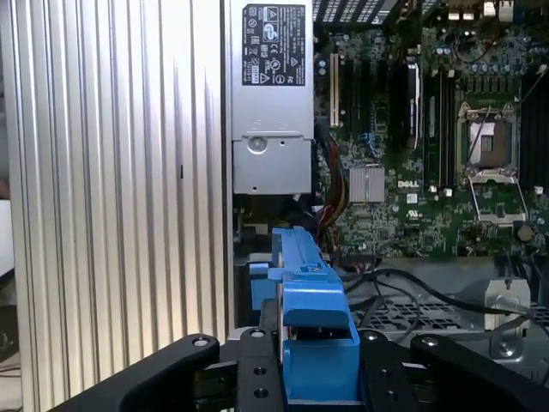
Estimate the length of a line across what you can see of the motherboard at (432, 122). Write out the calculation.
Physical span ≈ 29.5 cm
Edges: (429, 22), (437, 256)
Span in the image = √((437 − 429)² + (256 − 22)²) = 234 px
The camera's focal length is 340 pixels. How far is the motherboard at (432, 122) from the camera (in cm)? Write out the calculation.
Distance = focal length × physical span / span in the image = 340 × 29.5 / 234 = 42.9 cm
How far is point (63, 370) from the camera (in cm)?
45.8
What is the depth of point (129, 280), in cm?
45.3
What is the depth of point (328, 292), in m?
0.11
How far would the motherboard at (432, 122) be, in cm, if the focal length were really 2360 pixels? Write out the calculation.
Distance = focal length × physical span / span in the image = 2360 × 29.5 / 234 = 297.5 cm
